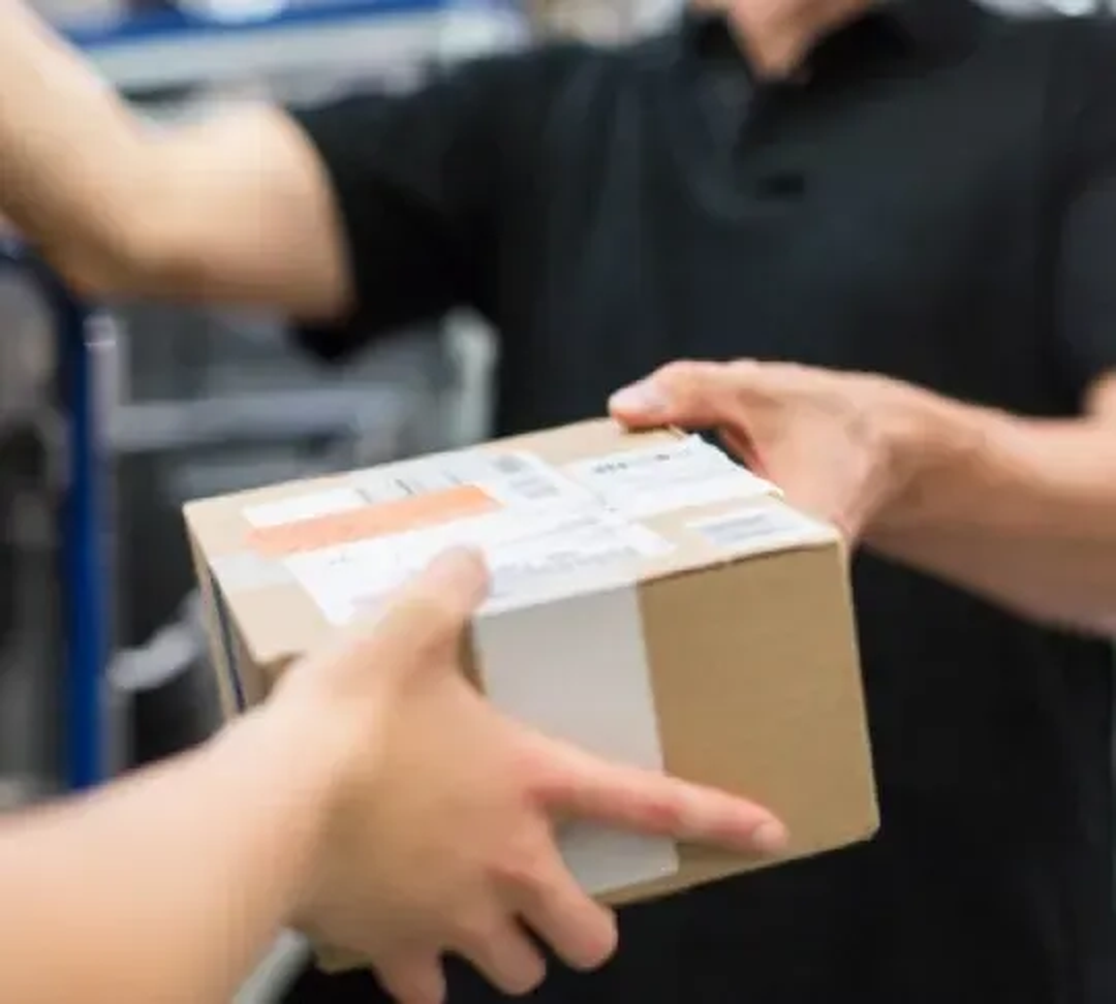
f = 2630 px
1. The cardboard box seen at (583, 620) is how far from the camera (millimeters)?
903 millimeters.
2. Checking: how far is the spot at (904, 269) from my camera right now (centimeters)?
129.8 centimeters.
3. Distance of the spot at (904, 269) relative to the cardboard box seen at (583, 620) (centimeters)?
45.5 centimeters.
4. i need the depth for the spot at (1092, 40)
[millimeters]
1326 millimeters.
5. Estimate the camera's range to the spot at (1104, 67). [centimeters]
131.4 centimeters.
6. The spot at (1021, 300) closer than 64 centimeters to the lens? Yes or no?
No.
